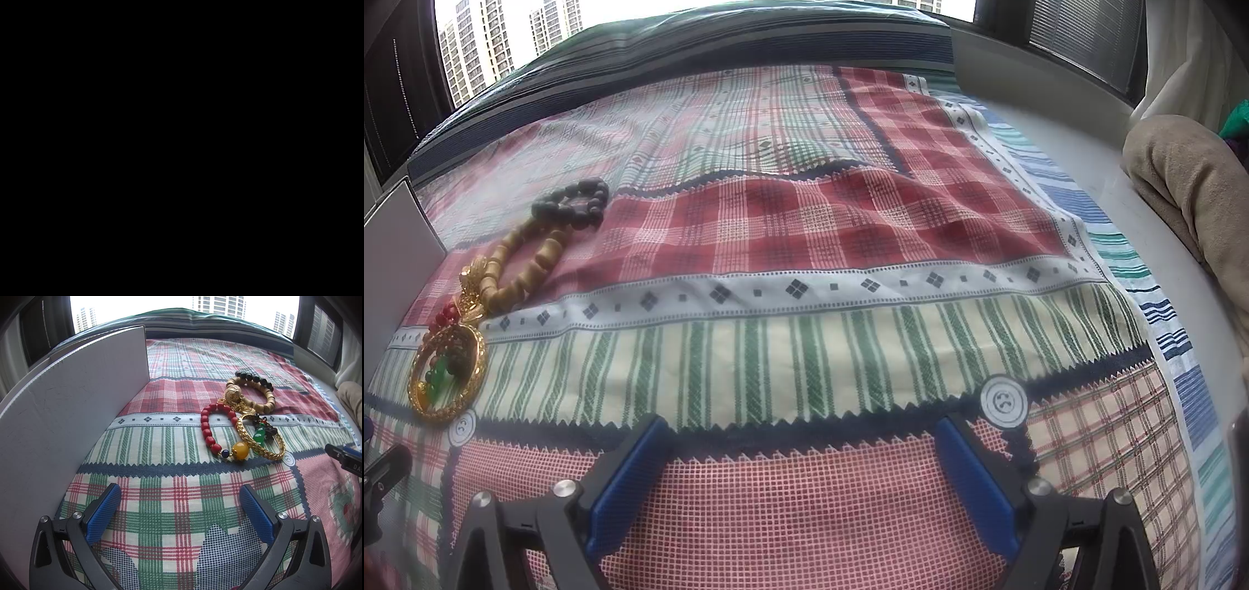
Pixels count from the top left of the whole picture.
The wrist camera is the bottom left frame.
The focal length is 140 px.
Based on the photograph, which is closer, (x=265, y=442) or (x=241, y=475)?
(x=241, y=475)

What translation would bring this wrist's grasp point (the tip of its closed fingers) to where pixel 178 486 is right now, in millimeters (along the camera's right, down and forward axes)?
(-1, -2, -20)

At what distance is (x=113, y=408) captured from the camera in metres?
0.15

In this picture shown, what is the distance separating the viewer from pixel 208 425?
0.467 ft

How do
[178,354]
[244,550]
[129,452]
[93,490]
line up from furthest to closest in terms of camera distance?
[178,354] → [129,452] → [93,490] → [244,550]

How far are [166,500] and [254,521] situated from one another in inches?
2.70

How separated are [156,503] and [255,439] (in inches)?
4.40

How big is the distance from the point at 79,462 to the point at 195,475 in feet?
0.38

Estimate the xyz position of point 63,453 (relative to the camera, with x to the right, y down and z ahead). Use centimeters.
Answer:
(-10.4, 0.7, 9.3)

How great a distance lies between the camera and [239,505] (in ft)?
0.32

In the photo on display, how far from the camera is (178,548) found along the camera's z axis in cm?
8.1

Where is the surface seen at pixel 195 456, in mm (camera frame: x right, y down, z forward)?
(14, 9, 127)

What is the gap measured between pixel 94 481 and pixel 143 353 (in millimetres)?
179

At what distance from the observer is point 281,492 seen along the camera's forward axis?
0.10 m

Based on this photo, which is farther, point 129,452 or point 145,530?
point 129,452

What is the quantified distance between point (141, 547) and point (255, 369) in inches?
15.25

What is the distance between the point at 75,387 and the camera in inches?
3.44

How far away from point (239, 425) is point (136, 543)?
137 millimetres

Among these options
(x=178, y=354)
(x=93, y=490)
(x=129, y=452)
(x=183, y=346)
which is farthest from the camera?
(x=183, y=346)

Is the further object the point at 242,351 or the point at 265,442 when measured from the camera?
the point at 242,351

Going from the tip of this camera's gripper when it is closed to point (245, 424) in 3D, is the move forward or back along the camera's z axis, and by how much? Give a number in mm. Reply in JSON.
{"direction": "forward", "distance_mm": 20}

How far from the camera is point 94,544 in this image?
0.08 m

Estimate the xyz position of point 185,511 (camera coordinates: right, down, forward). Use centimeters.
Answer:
(0.5, 5.0, 9.8)

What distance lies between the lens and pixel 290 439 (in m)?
0.14

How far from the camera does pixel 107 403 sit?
0.14 metres

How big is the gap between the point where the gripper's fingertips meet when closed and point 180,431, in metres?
0.05

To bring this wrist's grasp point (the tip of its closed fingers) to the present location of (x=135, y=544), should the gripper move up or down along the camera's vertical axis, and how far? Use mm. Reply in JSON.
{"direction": "down", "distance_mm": 38}
